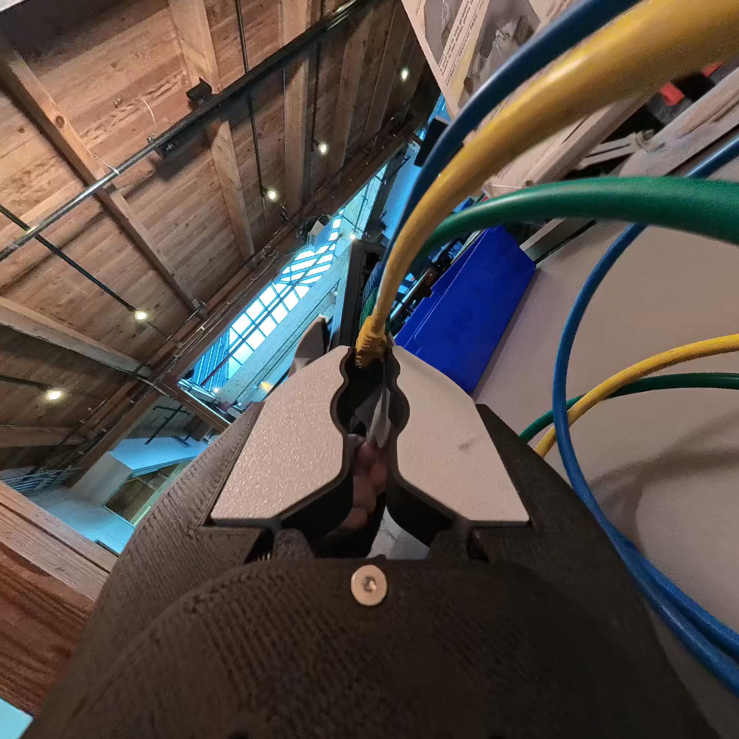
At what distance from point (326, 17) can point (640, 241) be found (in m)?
4.369

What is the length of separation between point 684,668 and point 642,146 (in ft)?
1.821

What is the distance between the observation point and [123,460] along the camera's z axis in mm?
4697

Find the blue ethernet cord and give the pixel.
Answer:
[564,358]

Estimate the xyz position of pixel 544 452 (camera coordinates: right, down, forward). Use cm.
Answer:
(10.2, 4.9, 18.2)

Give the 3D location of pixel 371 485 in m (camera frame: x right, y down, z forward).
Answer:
(0.001, 0.081, 0.216)

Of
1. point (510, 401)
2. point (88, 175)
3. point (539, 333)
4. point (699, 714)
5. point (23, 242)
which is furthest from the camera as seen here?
point (88, 175)

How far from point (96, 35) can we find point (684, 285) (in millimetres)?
3446

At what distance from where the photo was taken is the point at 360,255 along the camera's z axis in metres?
0.183

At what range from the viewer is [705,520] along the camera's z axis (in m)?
0.121

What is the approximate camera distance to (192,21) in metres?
2.261

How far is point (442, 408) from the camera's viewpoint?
93mm

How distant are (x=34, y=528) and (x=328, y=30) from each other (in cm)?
447.2

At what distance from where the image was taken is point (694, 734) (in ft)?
0.130

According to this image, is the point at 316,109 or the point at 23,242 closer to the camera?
the point at 23,242

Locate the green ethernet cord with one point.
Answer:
[599, 200]

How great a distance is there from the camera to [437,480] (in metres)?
0.071

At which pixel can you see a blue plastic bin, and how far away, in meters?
(463, 308), 0.412 meters

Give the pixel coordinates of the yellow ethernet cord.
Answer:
[500,132]

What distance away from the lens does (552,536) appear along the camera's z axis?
61 mm

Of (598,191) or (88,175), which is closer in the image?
(598,191)
